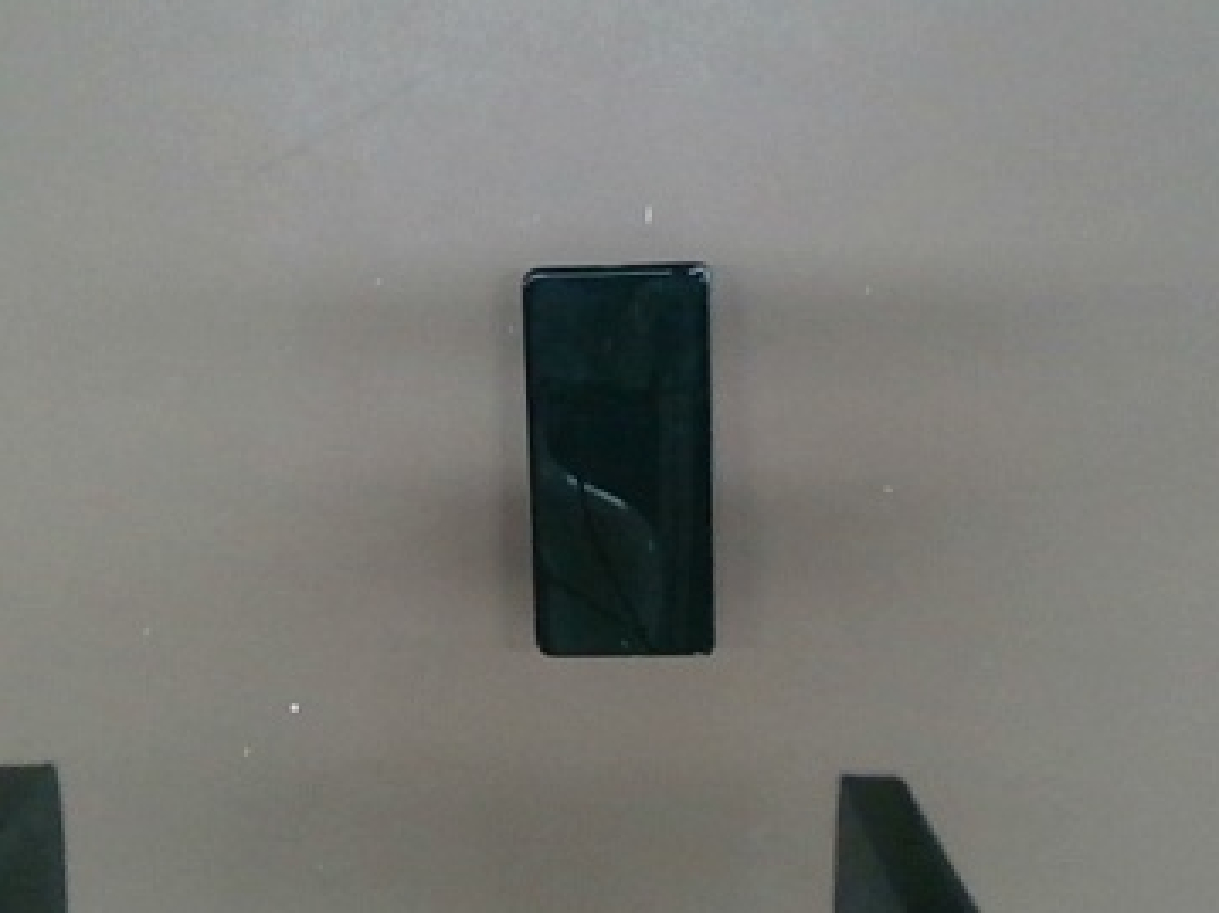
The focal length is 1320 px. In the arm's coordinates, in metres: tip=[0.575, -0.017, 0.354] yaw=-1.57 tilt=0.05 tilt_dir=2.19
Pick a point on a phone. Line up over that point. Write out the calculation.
Phone: at (619, 337)
Going straight down, the gripper lands at: (548, 351)
Gap right in the image ≈ 0.028 m
Gap up in the image ≈ 0.006 m
Image right, in the arm's axes = (cos(yaw), sin(yaw)) = (cos(-1.57), sin(-1.57)) = (0.001, -1.000)
Image up, in the arm's axes = (-sin(yaw), cos(yaw)) = (1.000, 0.001)
Move = gap right × image right + gap up × image up = 0.028 × (0.001, -1.000) + 0.006 × (1.000, 0.001) = (0.006, -0.028) m
New position = tip + move = (0.575, -0.017) + (0.006, -0.028) = (0.581, -0.045) m
Length of the move = √(0.006² + (-0.028)²) = 0.029 m
Lined up before the move (within 0.02 m)? 0.029 ≥ 0.02, so no
